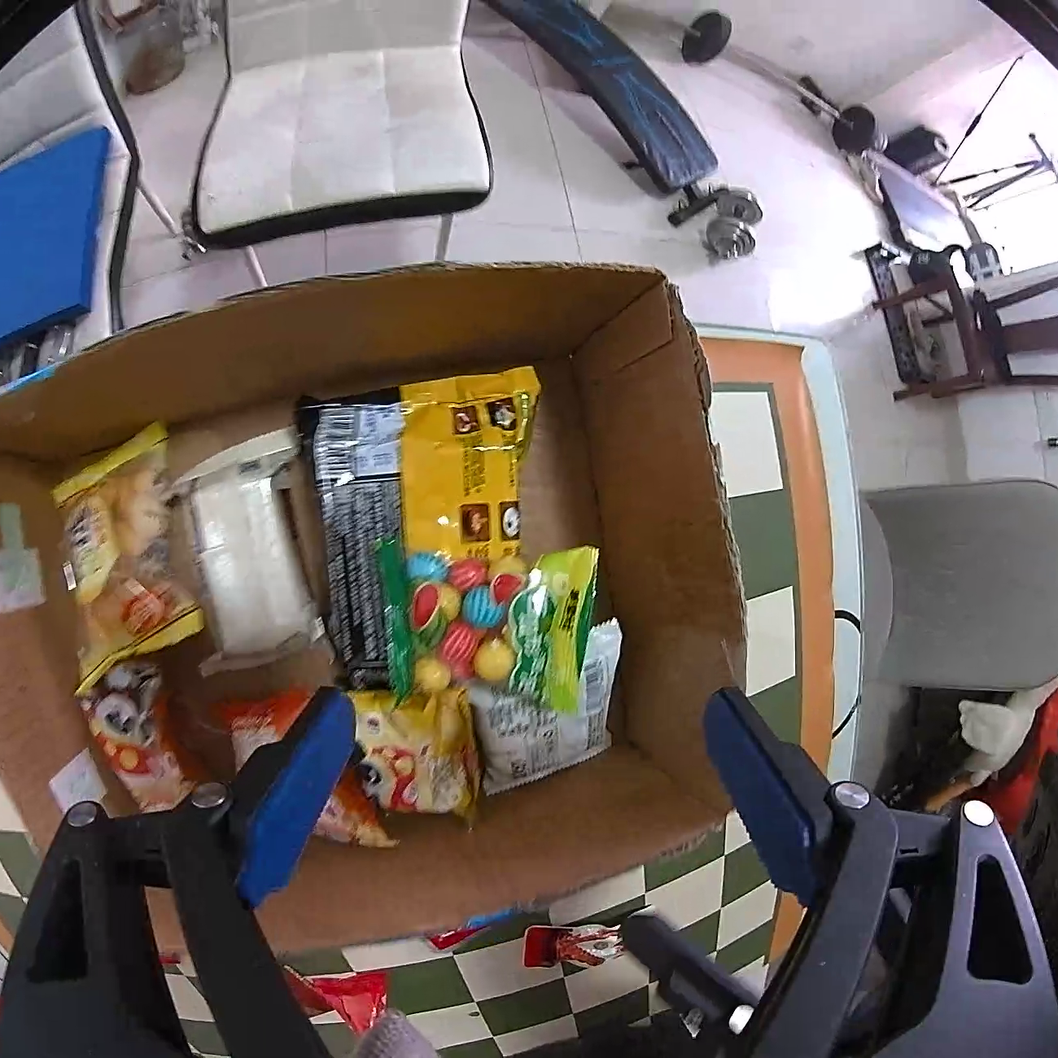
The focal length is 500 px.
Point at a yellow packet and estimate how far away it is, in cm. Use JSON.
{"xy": [466, 427], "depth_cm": 23.1}
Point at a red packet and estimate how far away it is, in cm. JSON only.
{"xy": [548, 946], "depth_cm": 30.6}
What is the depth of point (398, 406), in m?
0.229
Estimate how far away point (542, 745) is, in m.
0.251
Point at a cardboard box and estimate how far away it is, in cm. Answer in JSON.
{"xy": [620, 472], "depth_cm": 26.0}
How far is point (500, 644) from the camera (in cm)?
20.7
